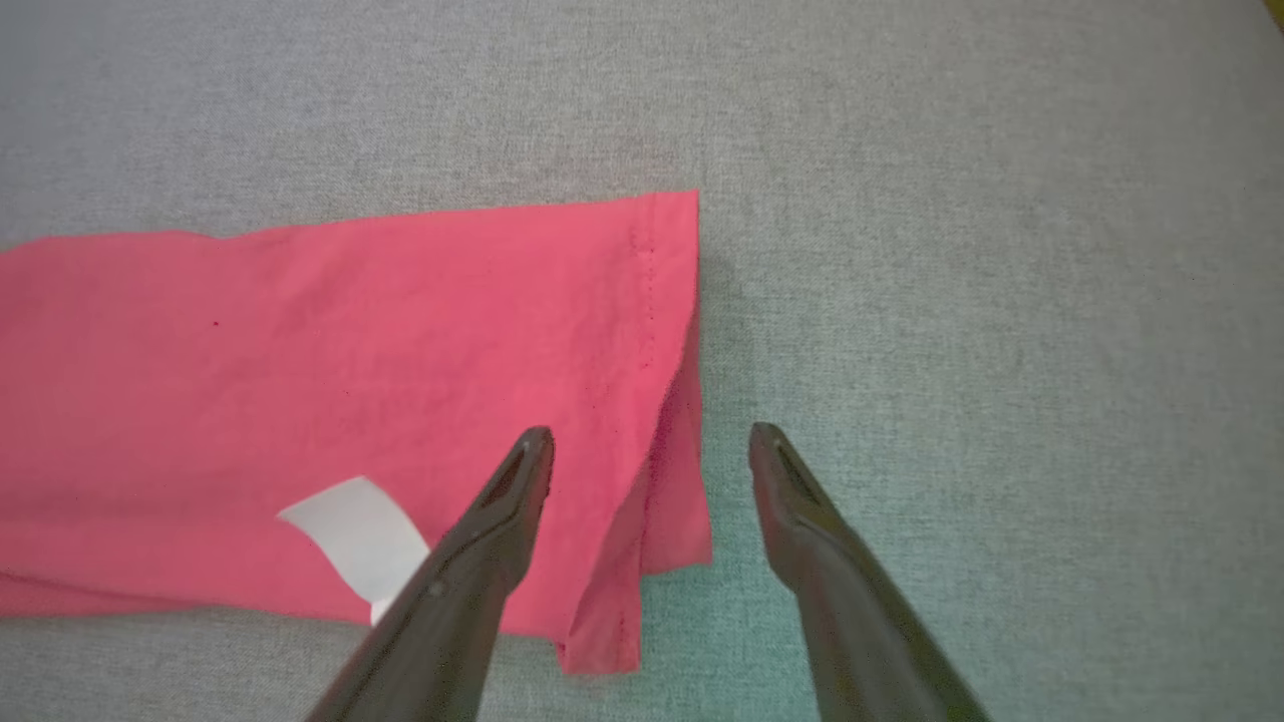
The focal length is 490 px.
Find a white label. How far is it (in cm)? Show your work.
Pixel: (355, 530)
Endpoints: (331, 564), (398, 505)
Apparent size = √((398 − 331)² + (564 − 505)²) = 89 px
Actual size ≈ 2.3 cm
Distance = focal length × actual size / apparent size = 490 × 2.3 / 89 = 12.7 cm
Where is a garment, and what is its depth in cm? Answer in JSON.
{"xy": [350, 351], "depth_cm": 14.2}
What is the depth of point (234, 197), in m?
0.167
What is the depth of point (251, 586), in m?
0.134
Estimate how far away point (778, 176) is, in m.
0.159
